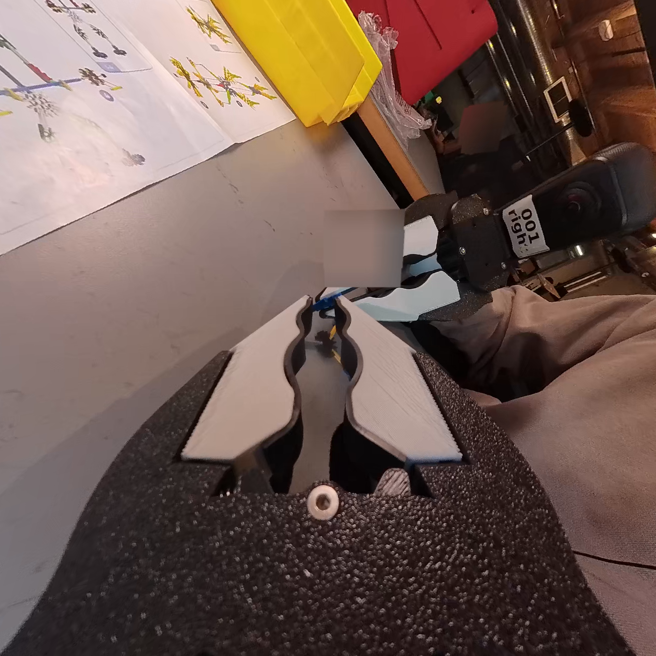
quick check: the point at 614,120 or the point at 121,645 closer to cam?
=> the point at 121,645
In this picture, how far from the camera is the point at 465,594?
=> 4.1 cm
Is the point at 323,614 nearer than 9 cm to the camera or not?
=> yes
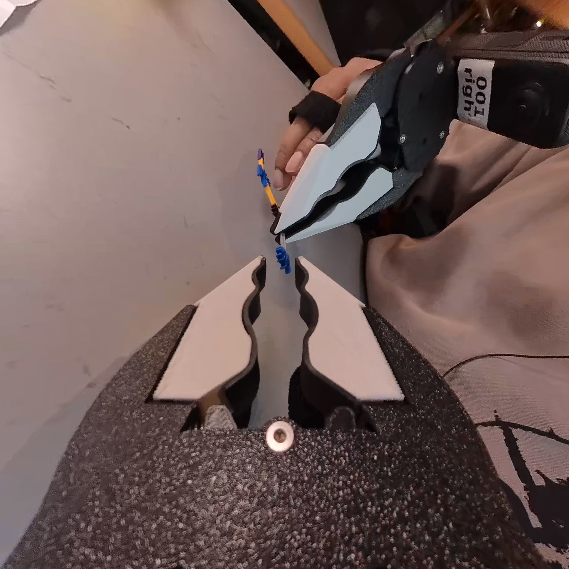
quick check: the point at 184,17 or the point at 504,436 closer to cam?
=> the point at 504,436
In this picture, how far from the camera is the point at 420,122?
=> 16.9 cm
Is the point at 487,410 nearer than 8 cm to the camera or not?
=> no
